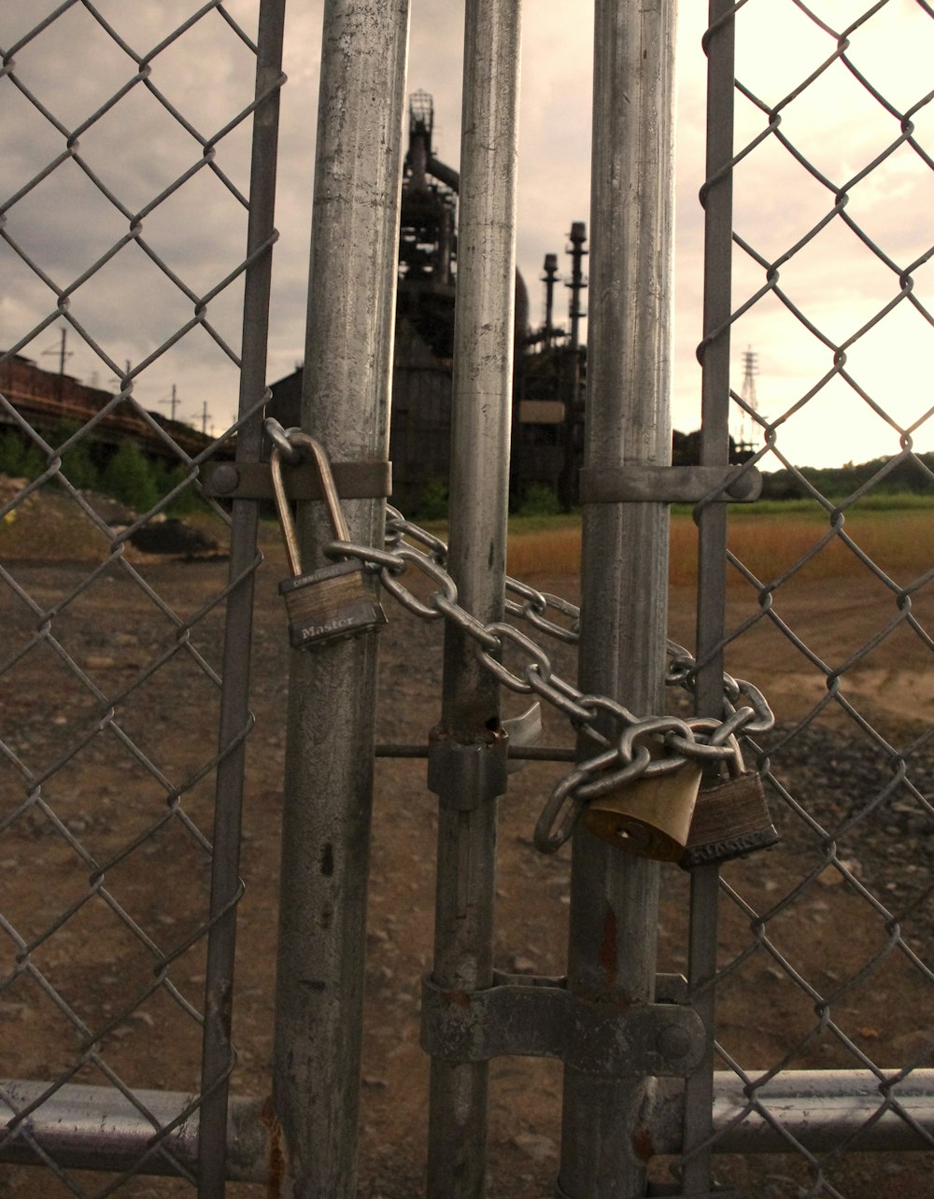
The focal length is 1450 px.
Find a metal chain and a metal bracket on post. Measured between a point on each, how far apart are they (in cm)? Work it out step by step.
Metal chain: pixel (540, 680), depth ≈ 63.6 cm
Metal bracket on post: pixel (560, 1028), depth ≈ 70.9 cm
Difference across the image ≈ 17.5 cm
Depth difference = 70.9 − 63.6 = 7.3 cm
Straight-line distance = √(difference across the image² + depth difference²) = √(17.5² + 7.3²) = 19.0 cm
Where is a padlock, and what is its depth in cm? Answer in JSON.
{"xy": [332, 583], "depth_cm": 64.9}
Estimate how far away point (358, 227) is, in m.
0.674
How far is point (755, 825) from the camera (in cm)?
66.7
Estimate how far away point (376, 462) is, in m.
0.679
